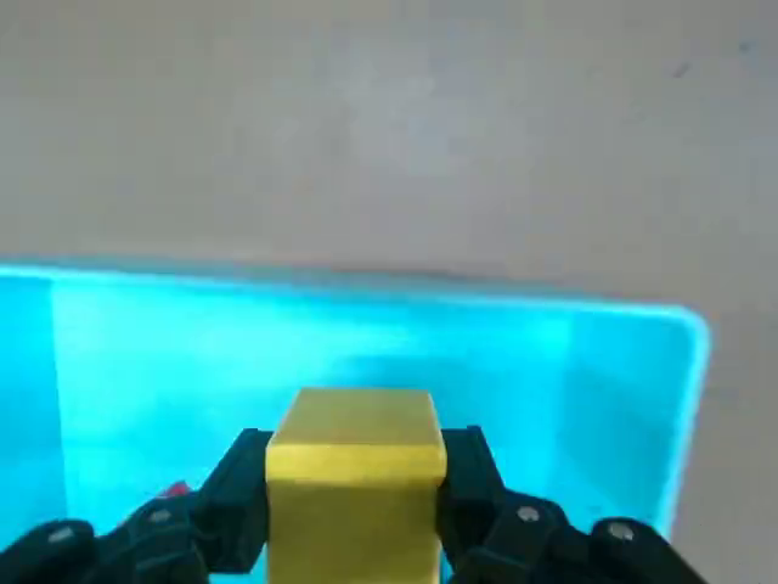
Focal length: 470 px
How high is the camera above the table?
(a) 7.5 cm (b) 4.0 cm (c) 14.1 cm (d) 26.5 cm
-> d
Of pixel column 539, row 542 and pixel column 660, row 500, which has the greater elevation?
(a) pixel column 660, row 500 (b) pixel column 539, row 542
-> b
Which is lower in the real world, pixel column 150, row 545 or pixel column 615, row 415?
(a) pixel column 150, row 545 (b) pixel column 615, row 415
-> b
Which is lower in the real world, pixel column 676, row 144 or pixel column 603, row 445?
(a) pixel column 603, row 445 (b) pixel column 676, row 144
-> b
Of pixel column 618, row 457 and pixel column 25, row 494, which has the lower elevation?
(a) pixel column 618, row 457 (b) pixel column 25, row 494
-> b
